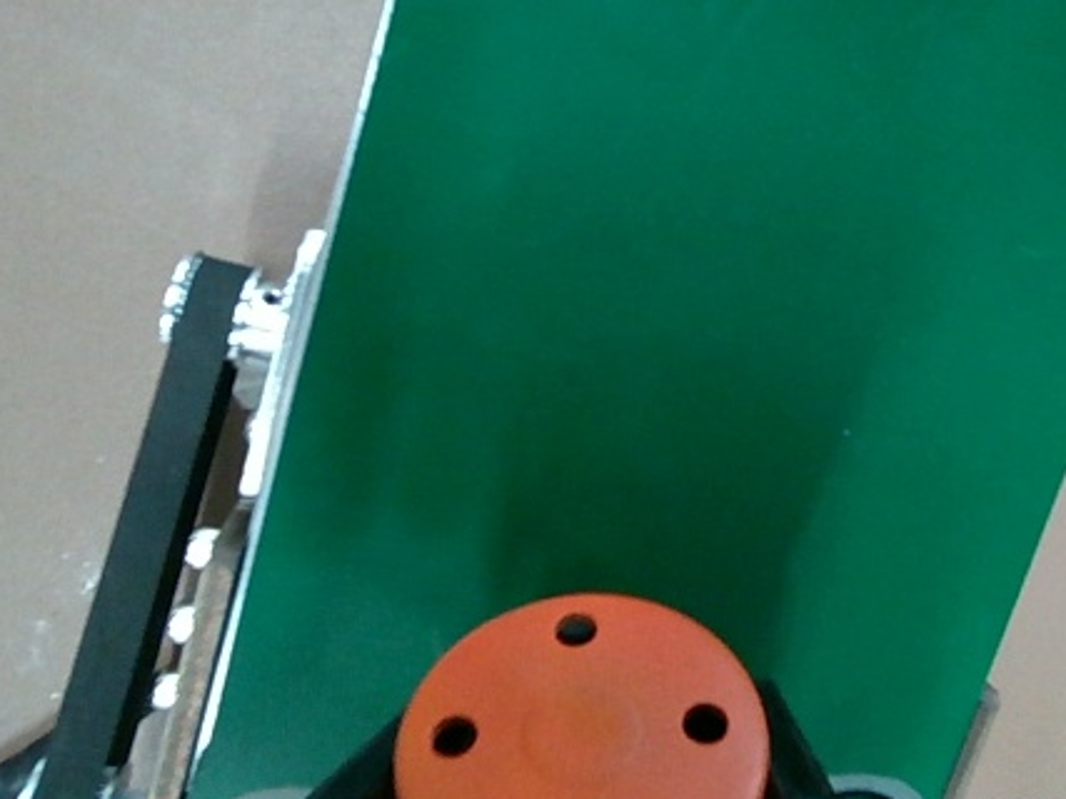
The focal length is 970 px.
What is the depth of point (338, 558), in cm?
17.1
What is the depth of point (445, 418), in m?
0.169
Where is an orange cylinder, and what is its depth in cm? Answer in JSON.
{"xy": [582, 750], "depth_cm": 12.1}
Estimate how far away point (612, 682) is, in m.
0.129
